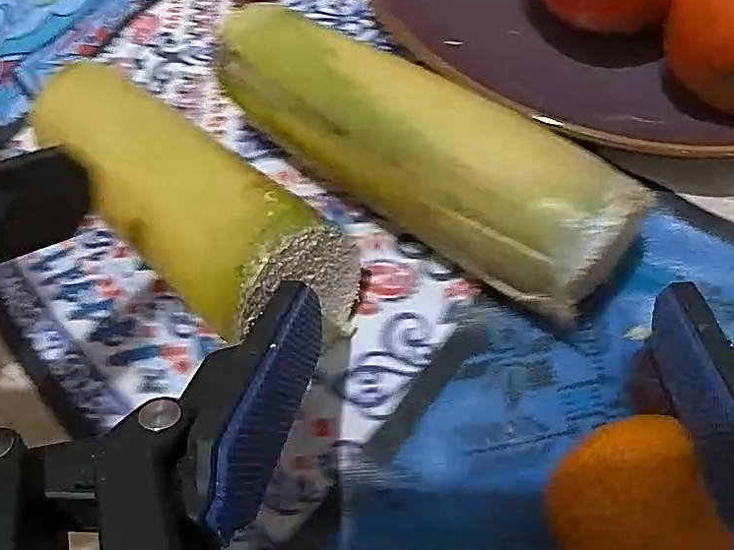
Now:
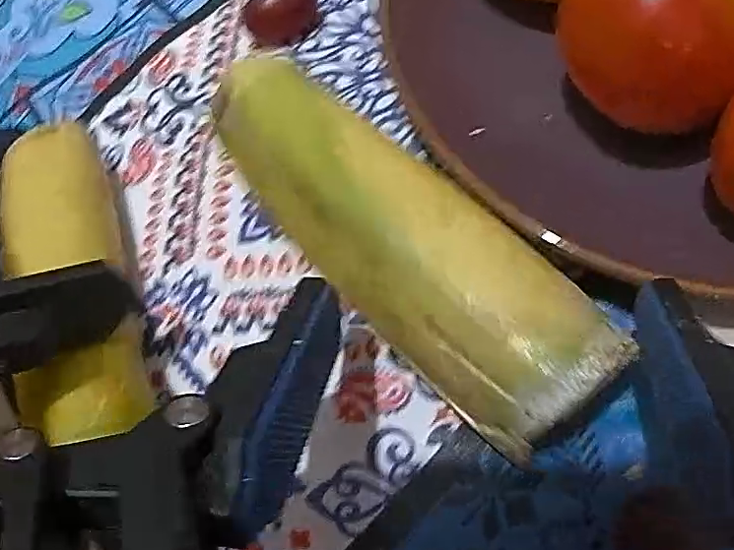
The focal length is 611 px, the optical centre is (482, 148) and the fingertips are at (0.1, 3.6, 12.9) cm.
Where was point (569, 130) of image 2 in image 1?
[535, 41]
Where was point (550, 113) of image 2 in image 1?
[516, 29]
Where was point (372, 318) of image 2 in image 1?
[391, 212]
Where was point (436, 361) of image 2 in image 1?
[462, 236]
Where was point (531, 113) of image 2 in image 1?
[499, 29]
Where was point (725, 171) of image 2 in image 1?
[679, 52]
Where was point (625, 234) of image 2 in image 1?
[599, 113]
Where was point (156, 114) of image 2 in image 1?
[144, 68]
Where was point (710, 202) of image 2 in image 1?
[669, 84]
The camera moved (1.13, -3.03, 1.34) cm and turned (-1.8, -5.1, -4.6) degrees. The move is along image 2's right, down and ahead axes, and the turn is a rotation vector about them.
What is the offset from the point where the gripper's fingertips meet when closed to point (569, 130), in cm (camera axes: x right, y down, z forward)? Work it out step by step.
Same point in image 1: (535, 41)
Lens distortion: small
Without the rotation = (535, 41) rotated by (1.8, 5.1, 4.6) degrees = (600, 27)
Shift in y = 27 - 130 = -103 px
Pixels from centre = 27 - 148 = -121 px
Depth = (focal length * move down - pixels from centre * move ahead) / shift = (611 * (-3.03) - (-121) * 1.34) / (-103) = (-1851.33 - (-162.14)) / (-103) = -1689.19 / (-103) = 16.4 cm
Right of the camera = (x - centre x) * depth / focal length = (569 - 482) * 16.4 / 611 = 2.3 cm
Down from the camera = (y - centre y) * depth / focal length = (130 - 148) * 16.4 / 611 = -0.5 cm
Offset = (right, down, depth) - fingertips = (2.3, -0.5, 16.4) - (0.1, 3.6, 12.9) = (2.2, -4.1, 3.5) cm
Between the fingers? no
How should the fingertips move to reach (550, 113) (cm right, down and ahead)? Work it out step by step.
Same point in image 1: (516, 29)
Lens distortion: small
Without the rotation = (516, 29) rotated by (1.8, 5.1, 4.6) degrees = (582, 13)
Shift in y = 13 - 113 = -100 px
Pixels from centre = 13 - 148 = -135 px
Depth = (focal length * move down - pixels from centre * move ahead) / shift = (611 * (-3.03) - (-135) * 1.34) / (-100) = (-1851.33 - (-180.9)) / (-100) = -1670.43 / (-100) = 16.7 cm
Right of the camera = (x - centre x) * depth / focal length = (550 - 482) * 16.7 / 611 = 1.9 cm
Down from the camera = (y - centre y) * depth / focal length = (113 - 148) * 16.7 / 611 = -1.0 cm
Offset = (right, down, depth) - fingertips = (1.9, -1.0, 16.7) - (0.1, 3.6, 12.9) = (1.8, -4.6, 3.8) cm
Between the fingers? no
